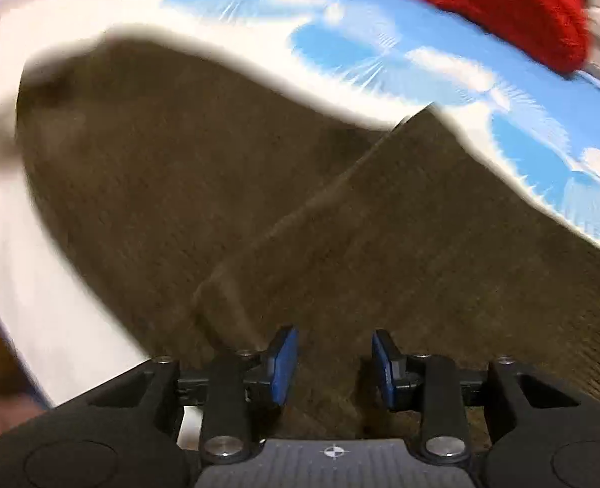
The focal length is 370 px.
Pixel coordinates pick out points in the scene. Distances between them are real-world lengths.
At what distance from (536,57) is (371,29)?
1.560ft

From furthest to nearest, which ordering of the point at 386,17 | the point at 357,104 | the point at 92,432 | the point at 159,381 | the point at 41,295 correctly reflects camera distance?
1. the point at 386,17
2. the point at 357,104
3. the point at 41,295
4. the point at 159,381
5. the point at 92,432

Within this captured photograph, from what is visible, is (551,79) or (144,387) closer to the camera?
(144,387)

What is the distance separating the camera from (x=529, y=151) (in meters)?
0.38

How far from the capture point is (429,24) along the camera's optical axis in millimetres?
616

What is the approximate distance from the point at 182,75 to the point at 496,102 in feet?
1.34

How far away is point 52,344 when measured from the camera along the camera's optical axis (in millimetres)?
159

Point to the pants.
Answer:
(390, 224)

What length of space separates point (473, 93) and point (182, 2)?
18.36 inches

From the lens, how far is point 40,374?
0.15m

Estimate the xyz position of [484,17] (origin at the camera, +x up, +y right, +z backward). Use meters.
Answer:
(0.541, 0.421, -0.692)

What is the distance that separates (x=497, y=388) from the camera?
0.07 meters

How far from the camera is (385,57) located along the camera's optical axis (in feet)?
1.49

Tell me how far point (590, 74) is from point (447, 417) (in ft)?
3.93

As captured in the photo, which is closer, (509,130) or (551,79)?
(509,130)

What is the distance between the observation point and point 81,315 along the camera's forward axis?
0.17m

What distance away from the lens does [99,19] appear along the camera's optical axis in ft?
1.43

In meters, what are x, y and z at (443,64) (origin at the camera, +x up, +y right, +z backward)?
(0.271, 0.208, -0.486)
